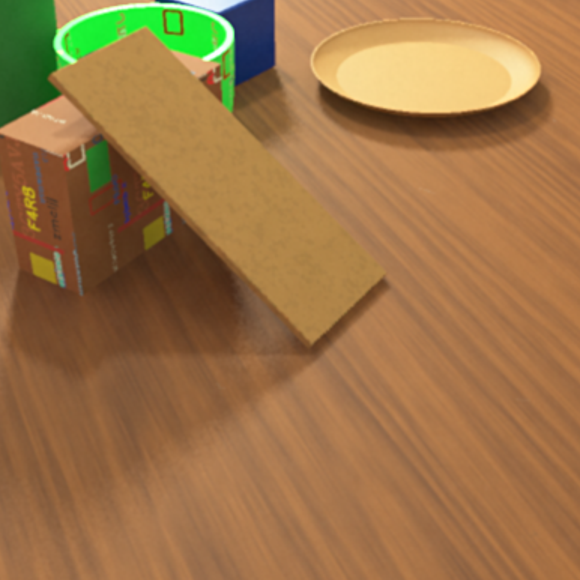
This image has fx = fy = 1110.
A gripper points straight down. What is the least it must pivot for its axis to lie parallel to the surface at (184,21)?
0°
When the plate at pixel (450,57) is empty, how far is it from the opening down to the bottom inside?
0.4 inches
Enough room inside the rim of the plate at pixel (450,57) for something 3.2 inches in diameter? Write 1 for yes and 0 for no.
1
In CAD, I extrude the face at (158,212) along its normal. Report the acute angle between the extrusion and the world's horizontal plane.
0°
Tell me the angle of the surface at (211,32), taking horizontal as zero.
90°
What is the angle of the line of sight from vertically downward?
55°
